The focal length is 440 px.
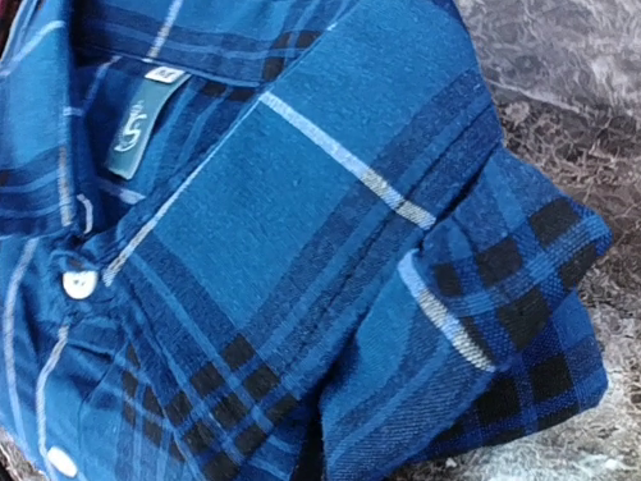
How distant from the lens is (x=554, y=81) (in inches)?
5.17

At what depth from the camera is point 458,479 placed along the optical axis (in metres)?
0.14

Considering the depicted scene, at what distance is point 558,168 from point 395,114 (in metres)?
0.08

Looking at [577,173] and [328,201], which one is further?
[577,173]

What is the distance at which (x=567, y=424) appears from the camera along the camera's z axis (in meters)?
0.13

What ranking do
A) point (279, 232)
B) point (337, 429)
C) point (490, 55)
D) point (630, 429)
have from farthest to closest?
point (490, 55)
point (630, 429)
point (279, 232)
point (337, 429)

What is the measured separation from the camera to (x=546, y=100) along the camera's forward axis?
0.13m

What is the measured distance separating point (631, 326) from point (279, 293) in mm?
114

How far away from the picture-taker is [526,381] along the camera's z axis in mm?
105

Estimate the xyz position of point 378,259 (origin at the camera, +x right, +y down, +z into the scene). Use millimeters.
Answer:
(11, 4, 86)

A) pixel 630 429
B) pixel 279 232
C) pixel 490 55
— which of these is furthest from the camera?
pixel 490 55

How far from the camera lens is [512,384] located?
105 millimetres

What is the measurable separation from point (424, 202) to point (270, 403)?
5.4 cm

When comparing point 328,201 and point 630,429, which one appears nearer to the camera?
point 328,201

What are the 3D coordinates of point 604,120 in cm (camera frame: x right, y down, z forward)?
(9.6, -3.9, 12.3)

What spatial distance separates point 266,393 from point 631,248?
0.12 m

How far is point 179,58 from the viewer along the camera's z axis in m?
0.14

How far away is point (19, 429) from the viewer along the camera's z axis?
0.408 ft

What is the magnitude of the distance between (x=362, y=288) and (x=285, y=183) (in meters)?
0.03

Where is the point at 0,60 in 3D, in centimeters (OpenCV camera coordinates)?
(-34.5, -18.5, 35.5)

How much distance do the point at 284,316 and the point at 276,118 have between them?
4.4cm

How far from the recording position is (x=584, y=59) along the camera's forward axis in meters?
0.12

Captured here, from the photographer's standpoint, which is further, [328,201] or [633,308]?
[633,308]
